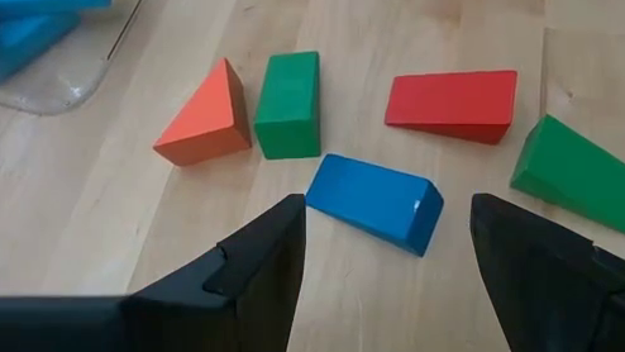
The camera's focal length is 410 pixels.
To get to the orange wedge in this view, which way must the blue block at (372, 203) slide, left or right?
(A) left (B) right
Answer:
(A)
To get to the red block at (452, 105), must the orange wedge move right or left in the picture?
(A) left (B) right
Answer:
(B)
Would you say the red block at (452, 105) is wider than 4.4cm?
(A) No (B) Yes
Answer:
(A)
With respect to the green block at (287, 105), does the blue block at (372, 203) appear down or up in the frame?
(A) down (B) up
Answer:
(A)
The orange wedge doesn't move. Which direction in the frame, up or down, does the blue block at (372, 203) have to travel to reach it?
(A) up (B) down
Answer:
(A)
